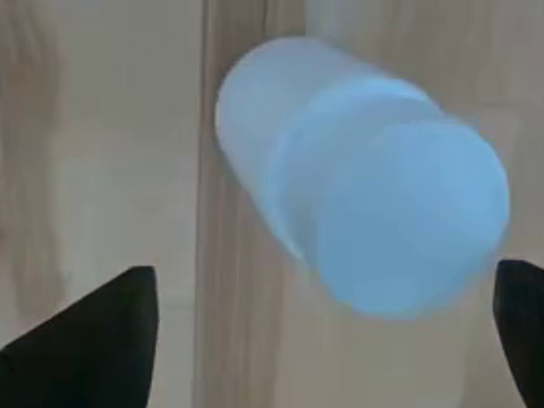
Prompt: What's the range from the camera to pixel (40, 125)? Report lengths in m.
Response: 0.156 m

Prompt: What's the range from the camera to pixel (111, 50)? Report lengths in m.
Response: 0.154 m

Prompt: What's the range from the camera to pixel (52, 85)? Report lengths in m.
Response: 0.154 m

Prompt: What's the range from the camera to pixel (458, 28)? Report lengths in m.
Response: 0.178 m

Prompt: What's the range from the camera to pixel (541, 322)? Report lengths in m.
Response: 0.092 m

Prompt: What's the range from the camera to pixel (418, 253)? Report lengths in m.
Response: 0.114 m

